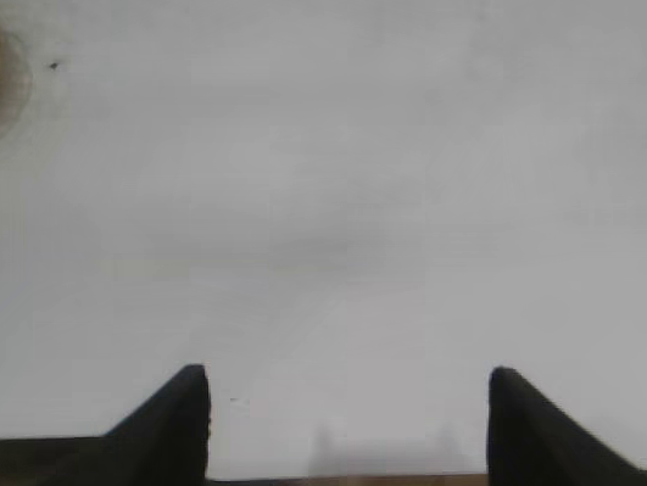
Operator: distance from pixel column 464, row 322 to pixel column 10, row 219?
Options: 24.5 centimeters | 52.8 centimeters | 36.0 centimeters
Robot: 24.5 centimeters
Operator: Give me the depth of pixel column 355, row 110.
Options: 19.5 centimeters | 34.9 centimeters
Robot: 34.9 centimeters
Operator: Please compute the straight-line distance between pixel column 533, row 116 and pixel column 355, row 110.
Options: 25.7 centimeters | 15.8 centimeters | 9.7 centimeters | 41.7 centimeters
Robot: 9.7 centimeters
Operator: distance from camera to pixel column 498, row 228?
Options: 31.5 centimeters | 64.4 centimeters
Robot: 31.5 centimeters
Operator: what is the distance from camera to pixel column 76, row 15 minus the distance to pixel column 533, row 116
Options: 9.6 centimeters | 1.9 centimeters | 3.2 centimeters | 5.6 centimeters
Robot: 5.6 centimeters
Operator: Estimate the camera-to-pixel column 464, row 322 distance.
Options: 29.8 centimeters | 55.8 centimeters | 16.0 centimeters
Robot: 29.8 centimeters
